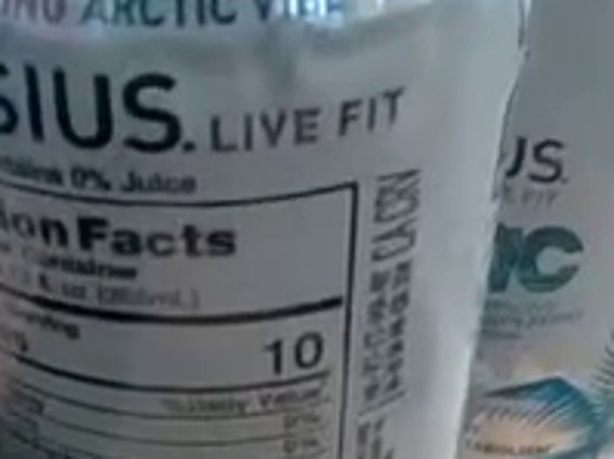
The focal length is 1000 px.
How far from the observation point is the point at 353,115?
0.069 m

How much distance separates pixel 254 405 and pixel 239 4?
0.106 feet

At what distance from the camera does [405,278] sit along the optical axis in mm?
80

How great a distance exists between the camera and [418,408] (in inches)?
3.52

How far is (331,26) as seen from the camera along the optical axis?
66 millimetres

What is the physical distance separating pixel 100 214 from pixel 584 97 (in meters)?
0.096

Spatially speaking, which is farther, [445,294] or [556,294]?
[556,294]

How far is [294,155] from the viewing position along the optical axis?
0.069 m

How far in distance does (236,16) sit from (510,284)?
11.1 centimetres

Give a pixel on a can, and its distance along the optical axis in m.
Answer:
(195,294), 0.074 m

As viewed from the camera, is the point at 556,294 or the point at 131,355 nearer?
the point at 131,355

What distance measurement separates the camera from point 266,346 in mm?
77

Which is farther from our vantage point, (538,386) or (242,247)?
(538,386)

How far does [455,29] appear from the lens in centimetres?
7.1

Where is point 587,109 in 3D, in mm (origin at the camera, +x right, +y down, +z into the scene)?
(40, -17, 148)

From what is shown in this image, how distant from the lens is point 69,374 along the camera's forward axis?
0.079m

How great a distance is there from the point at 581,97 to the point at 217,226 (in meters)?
0.091

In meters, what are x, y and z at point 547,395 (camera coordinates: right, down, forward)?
(0.042, 0.030, 0.178)
